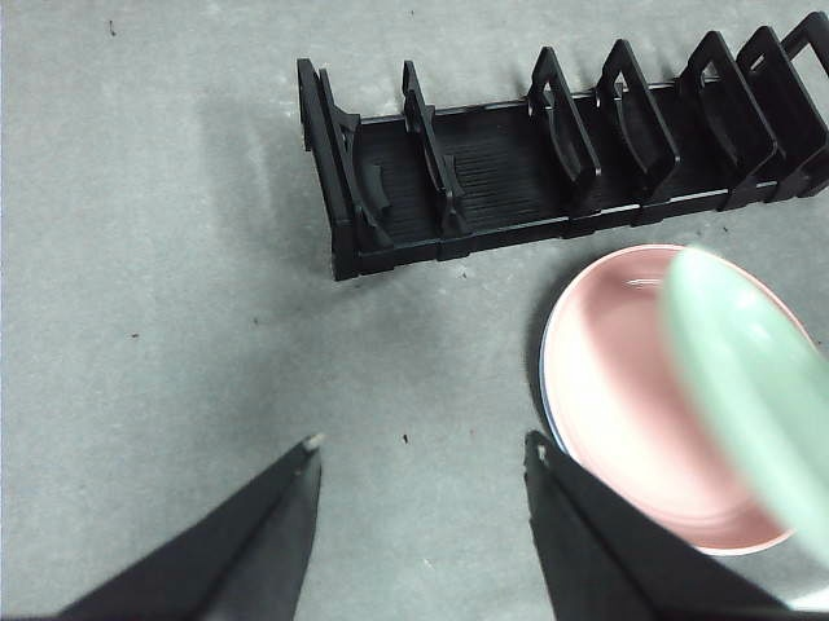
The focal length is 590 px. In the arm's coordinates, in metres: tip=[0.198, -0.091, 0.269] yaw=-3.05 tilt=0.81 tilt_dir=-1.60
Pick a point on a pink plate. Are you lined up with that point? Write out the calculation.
Pink plate: pixel (619, 413)
Going straight down, the gripper lands at: (372, 541)
Offset right in the picture ≈ 0.160 m
Offset up in the picture ≈ 0.080 m
Picture right, in the arm's axes = (cos(yaw), sin(yaw)) = (cos(-3.05), sin(-3.05)) = (-0.996, -0.091)
Picture up, in the arm's axes = (-sin(yaw), cos(yaw)) = (0.091, -0.996)
Move = offset right × picture right + offset up × picture up = 0.160 × (-0.996, -0.091) + 0.080 × (0.091, -0.996) = (-0.152, -0.094) m
Goal = tip + move = (0.198, -0.091) + (-0.152, -0.094) = (0.046, -0.185) m
Distance to move = √((-0.152)² + (-0.094)²) = 0.179 m
Lined up (within 0.02 m)? 0.179 ≥ 0.02, so no
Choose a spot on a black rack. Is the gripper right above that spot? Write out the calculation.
Black rack: pixel (553, 168)
Going straight down, the gripper lands at: (372, 541)
Offset right in the picture ≈ 0.125 m
Offset up in the picture ≈ 0.260 m
Picture right, in the arm's axes = (cos(yaw), sin(yaw)) = (cos(-3.05), sin(-3.05)) = (-0.996, -0.091)
Picture up, in the arm's axes = (-sin(yaw), cos(yaw)) = (0.091, -0.996)
Move = offset right × picture right + offset up × picture up = 0.125 × (-0.996, -0.091) + 0.260 × (0.091, -0.996) = (-0.101, -0.270) m
Goal = tip + move = (0.198, -0.091) + (-0.101, -0.270) = (0.097, -0.361) m
Distance to move = √((-0.101)² + (-0.270)²) = 0.288 m
Lined up (within 0.02 m)? 0.288 ≥ 0.02, so no
